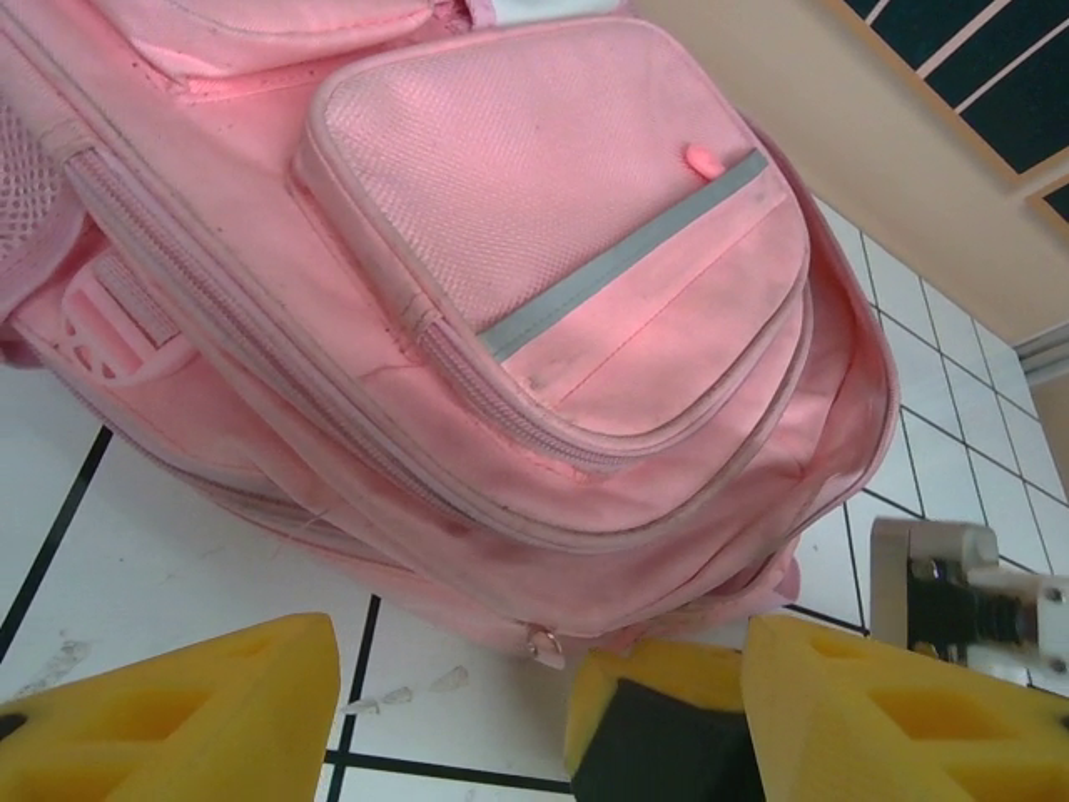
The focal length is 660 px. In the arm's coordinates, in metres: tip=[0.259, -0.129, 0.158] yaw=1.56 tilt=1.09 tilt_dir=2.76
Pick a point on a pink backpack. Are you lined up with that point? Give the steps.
Pink backpack: pixel (451, 284)
Spot straight below the gripper: (403, 678)
Error right in the image ≈ 0.003 m
Error up in the image ≈ 0.097 m
Image right, in the arm's axes = (cos(yaw), sin(yaw)) = (cos(1.56), sin(1.56)) = (0.011, 1.000)
Image up, in the arm's axes = (-sin(yaw), cos(yaw)) = (-1.000, 0.011)
Move = error right × image right + error up × image up = 0.003 × (0.011, 1.000) + 0.097 × (-1.000, 0.011) = (-0.097, 0.004) m
New position = tip + move = (0.259, -0.129) + (-0.097, 0.004) = (0.162, -0.125) m
Distance to move = √((-0.097)² + 0.004²) = 0.097 m
Lined up (within 0.02 m)? 0.097 ≥ 0.02, so no
